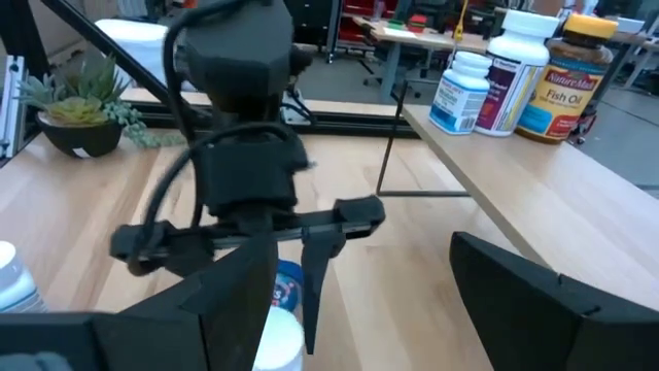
(1) Which horizontal direction in the image must a gripper holding the cap located at (593, 26) go to deliver it to the small white bottle located at (463, 88), right or left? Answer in JSON.
Solution: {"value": "left"}
(2) A speaker who always confuses left and right asks for 'the right one' of the cap located at (593, 26) and the small white bottle located at (463, 88) in this picture. Which do they actually want, the cap located at (593, 26) or the small white bottle located at (463, 88)? Answer in JSON.
Solution: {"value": "the small white bottle"}
